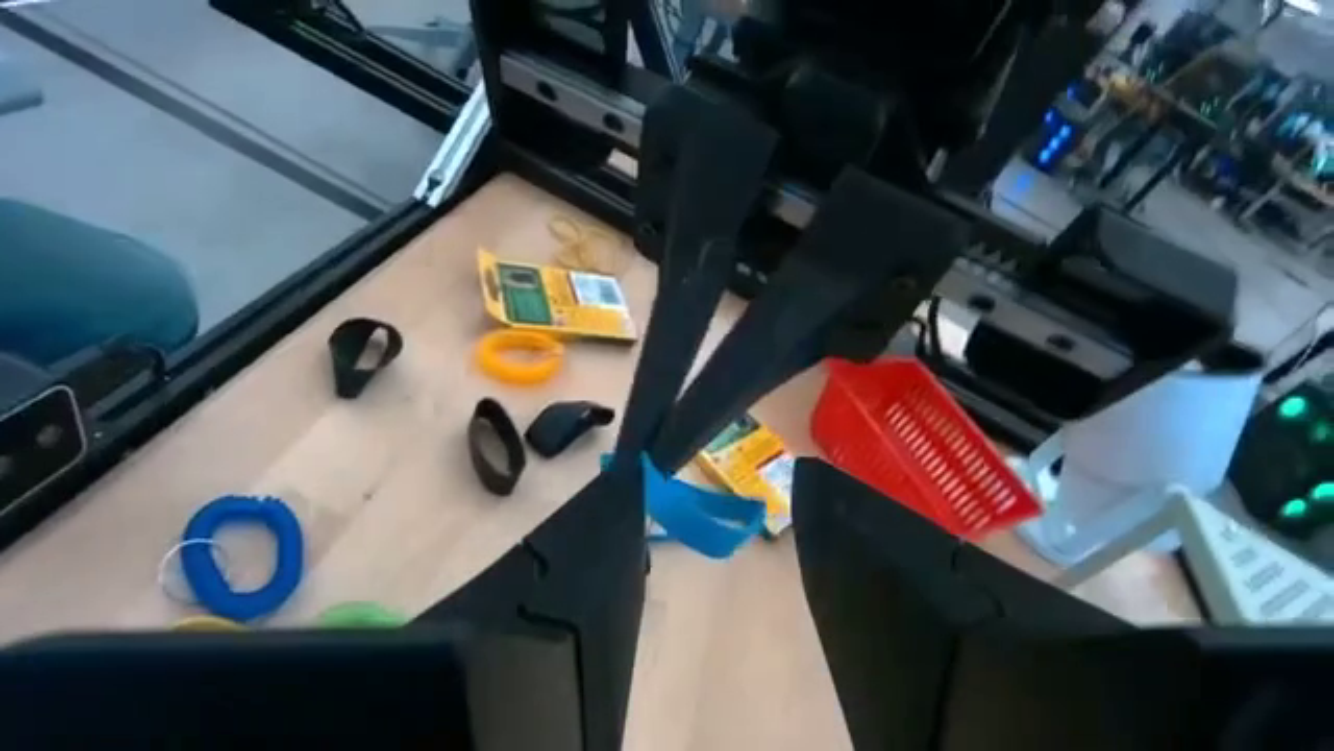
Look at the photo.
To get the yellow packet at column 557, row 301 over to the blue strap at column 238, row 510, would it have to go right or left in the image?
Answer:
left
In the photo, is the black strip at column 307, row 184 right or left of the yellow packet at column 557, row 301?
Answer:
left
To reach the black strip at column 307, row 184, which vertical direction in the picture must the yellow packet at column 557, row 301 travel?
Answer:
up
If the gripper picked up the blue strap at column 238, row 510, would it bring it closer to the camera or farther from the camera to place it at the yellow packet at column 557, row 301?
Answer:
farther
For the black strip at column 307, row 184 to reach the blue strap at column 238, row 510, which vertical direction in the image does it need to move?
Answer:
down
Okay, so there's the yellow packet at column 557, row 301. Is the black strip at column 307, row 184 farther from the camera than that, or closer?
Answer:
farther
